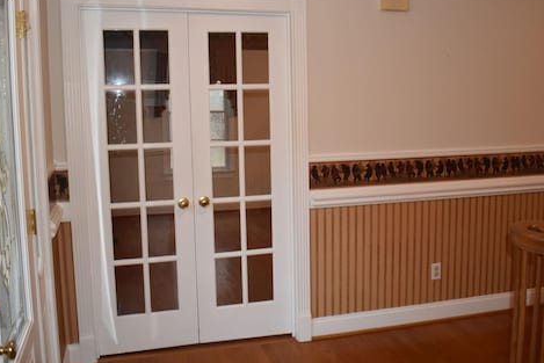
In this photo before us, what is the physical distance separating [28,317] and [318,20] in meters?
2.21

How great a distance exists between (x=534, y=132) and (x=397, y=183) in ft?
3.81

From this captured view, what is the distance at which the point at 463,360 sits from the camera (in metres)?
3.02

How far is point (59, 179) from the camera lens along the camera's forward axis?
2851mm

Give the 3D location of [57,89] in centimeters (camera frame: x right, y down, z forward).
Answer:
(-118, -50, 277)

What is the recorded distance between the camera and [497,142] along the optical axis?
11.5ft

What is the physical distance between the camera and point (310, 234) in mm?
3194

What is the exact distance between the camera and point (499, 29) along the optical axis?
3.40 metres

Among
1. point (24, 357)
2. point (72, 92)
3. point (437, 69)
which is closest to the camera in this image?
point (24, 357)

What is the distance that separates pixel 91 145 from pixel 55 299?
33.7 inches

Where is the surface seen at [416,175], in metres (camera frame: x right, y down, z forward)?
(0.97, -0.04, 3.36)

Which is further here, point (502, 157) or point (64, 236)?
point (502, 157)

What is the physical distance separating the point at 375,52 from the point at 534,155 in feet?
4.81

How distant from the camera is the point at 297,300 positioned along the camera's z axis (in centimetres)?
324

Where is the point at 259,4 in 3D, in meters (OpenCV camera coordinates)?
(-0.07, -1.05, 2.93)

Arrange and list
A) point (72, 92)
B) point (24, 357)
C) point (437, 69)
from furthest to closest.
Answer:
1. point (437, 69)
2. point (72, 92)
3. point (24, 357)

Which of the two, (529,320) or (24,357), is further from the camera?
(529,320)

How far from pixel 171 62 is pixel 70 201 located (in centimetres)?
97

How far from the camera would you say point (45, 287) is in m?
2.37

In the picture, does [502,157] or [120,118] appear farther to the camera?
[502,157]

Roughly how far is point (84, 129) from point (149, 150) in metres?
0.37

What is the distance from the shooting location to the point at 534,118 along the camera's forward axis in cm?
358

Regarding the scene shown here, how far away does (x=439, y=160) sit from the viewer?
3.39 m
